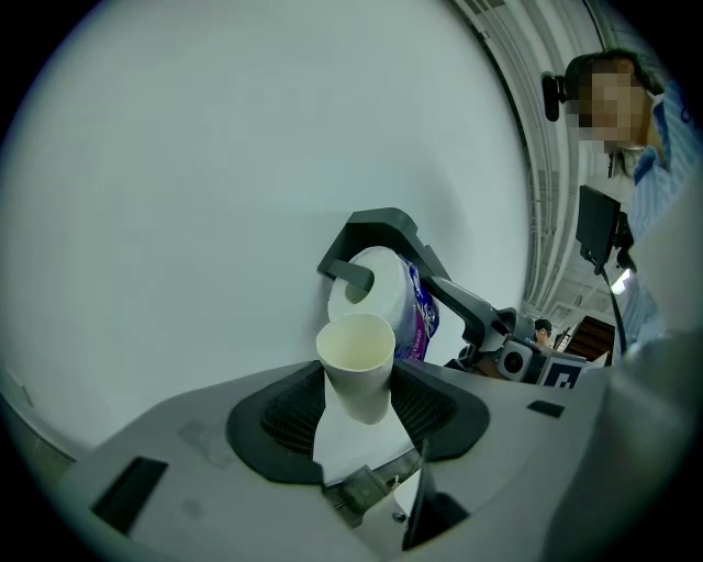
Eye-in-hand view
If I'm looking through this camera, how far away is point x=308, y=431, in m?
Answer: About 0.070 metres.
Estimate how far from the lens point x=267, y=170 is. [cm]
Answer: Somewhere near 15.7 centimetres.
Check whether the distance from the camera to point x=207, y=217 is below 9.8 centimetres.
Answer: no
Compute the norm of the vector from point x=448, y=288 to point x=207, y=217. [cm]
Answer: About 27.0 centimetres, straight-line.
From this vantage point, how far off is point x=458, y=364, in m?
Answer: Somewhere near 0.171 metres.
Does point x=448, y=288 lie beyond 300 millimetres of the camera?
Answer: no
